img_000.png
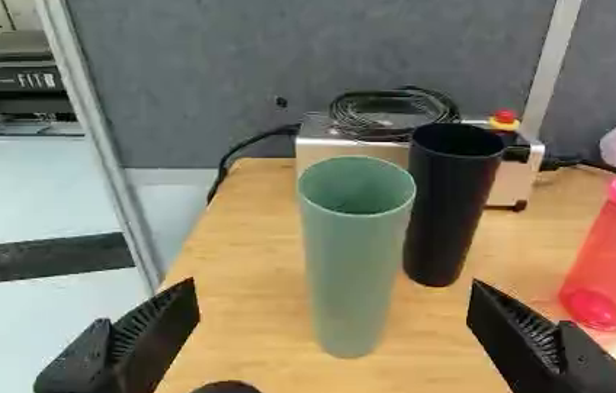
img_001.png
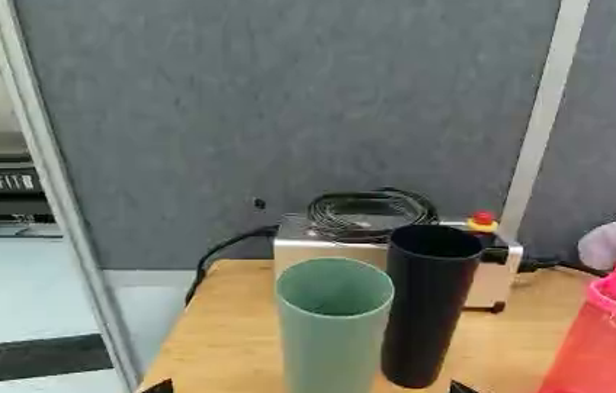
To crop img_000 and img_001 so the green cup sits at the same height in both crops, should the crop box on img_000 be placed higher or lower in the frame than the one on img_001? higher
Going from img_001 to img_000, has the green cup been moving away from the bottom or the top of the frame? the bottom
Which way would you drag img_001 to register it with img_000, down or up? up
